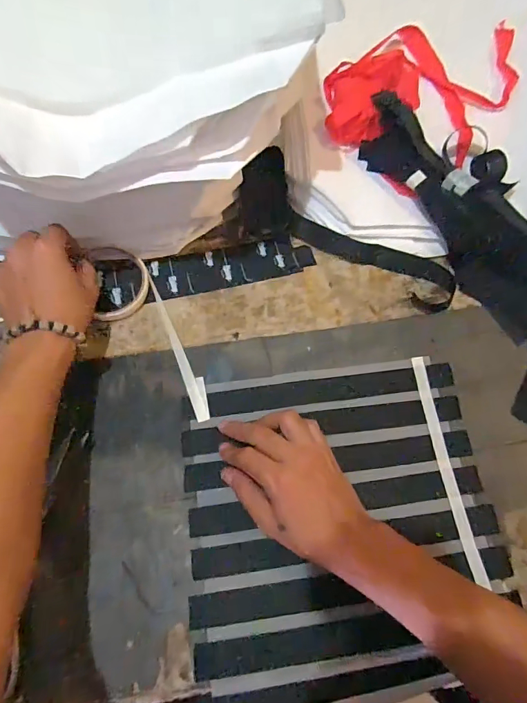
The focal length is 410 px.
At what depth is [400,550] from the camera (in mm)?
322

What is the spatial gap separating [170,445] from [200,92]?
315 millimetres

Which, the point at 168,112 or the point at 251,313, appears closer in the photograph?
the point at 168,112

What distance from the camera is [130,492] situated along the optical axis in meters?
0.381

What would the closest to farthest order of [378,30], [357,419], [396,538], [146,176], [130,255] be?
[396,538] → [146,176] → [357,419] → [130,255] → [378,30]

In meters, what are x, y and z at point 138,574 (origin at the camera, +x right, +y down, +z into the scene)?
(-0.110, 0.196, 0.355)

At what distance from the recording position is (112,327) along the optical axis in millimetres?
441

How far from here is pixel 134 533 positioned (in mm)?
368

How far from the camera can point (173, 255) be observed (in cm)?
47.5

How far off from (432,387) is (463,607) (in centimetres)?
20.4

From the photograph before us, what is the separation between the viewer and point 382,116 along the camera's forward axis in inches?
19.22

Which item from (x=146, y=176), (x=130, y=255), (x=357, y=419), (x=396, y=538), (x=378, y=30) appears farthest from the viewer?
(x=378, y=30)

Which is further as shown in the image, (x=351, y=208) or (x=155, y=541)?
(x=351, y=208)

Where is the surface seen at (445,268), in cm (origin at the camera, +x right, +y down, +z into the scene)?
(20.5, -9.3, 47.0)

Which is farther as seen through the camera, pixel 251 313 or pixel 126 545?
pixel 251 313

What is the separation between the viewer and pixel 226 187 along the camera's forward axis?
18.86 inches

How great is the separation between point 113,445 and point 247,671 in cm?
22.7

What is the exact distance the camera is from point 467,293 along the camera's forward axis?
476 mm

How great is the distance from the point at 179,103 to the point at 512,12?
50.4cm

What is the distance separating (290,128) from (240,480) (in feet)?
1.333

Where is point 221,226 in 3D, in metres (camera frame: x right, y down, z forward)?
(-0.049, -0.144, 0.485)

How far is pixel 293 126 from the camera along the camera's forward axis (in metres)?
0.501

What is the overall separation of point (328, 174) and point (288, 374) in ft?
0.781
